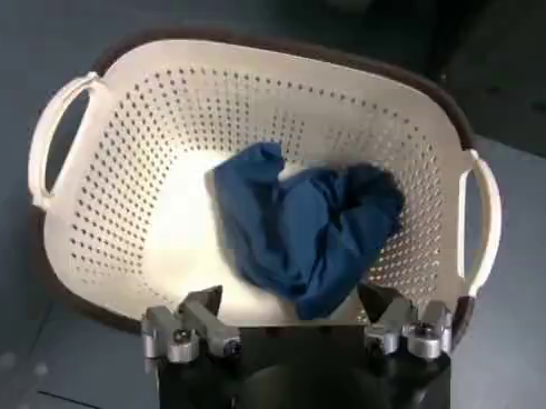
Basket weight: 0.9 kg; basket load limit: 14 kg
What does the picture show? A robot gripper is above a white perforated basket with two handles, which holds a crumpled blue cloth.
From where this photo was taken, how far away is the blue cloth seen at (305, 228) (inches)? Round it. Estimated at 18in.
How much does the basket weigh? 0.9 kg
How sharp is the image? Slightly soft and grainy
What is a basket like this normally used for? Holding or carrying laundry
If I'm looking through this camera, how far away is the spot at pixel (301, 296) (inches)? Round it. It's 18in away.
